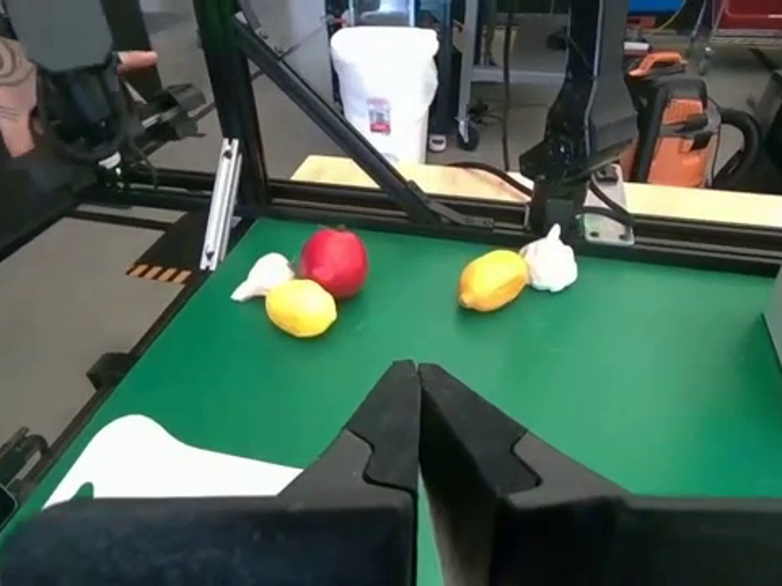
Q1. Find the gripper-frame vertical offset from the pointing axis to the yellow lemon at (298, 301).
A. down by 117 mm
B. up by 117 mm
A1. A. down by 117 mm

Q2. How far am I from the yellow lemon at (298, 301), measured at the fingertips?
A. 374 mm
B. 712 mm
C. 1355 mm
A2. A. 374 mm

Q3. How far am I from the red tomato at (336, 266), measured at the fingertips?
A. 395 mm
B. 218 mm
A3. A. 395 mm

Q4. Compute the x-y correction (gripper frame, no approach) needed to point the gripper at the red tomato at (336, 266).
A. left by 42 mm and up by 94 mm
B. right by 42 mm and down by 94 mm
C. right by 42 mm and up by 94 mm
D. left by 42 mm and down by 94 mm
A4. D. left by 42 mm and down by 94 mm

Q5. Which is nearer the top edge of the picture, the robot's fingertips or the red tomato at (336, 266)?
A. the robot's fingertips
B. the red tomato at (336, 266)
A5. B. the red tomato at (336, 266)

